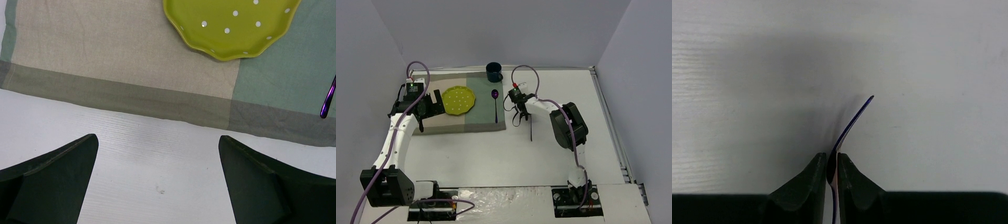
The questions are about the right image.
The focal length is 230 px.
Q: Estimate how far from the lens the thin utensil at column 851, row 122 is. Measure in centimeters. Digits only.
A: 15.3
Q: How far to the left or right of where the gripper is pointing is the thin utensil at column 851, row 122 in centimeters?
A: right 1.4
